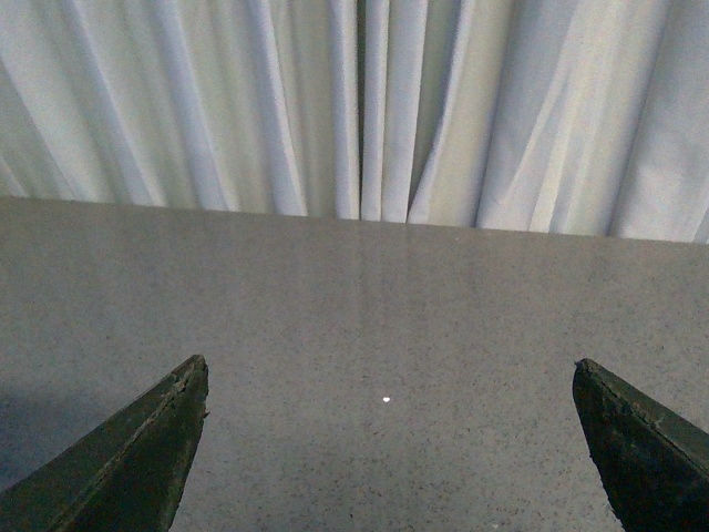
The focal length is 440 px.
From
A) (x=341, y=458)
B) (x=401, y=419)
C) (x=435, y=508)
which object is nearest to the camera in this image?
(x=435, y=508)

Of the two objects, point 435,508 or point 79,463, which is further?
point 435,508

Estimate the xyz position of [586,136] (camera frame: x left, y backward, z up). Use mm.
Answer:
(-295, -557, 171)

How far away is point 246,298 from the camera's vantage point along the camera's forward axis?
0.53 m

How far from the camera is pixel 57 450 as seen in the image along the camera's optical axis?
0.36 metres

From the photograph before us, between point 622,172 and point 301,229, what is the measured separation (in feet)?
1.50

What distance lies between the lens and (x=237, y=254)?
0.62 meters

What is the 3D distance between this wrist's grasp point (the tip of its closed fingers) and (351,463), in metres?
0.27

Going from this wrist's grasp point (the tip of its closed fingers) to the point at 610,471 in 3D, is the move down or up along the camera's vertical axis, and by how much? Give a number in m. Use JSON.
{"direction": "down", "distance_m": 0.017}

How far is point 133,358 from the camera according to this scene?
0.45 m

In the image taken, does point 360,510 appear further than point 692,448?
Yes

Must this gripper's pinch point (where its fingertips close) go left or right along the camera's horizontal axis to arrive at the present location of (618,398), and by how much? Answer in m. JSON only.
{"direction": "right", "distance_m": 0.042}

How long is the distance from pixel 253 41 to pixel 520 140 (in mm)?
374

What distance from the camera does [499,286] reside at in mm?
530

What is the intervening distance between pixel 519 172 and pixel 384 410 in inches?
14.67

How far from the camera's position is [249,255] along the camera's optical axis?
61.8cm

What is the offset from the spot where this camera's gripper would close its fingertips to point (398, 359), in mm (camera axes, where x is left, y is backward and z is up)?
(-35, -331, -64)

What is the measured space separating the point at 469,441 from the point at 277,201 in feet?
1.64

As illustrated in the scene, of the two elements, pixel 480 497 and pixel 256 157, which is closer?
pixel 480 497

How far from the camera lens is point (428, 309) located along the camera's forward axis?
49.6 centimetres

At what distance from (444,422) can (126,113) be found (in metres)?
0.65

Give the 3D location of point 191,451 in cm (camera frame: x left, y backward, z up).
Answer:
(3.4, -9.1, -3.7)

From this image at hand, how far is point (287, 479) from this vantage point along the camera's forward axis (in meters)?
0.33

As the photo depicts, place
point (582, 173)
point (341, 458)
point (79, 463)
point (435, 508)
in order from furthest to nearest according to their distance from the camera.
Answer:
1. point (582, 173)
2. point (341, 458)
3. point (435, 508)
4. point (79, 463)

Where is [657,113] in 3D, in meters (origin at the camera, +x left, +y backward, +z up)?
(-0.360, -0.520, 0.188)

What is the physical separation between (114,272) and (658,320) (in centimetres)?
65.8

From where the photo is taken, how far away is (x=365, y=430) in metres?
0.36
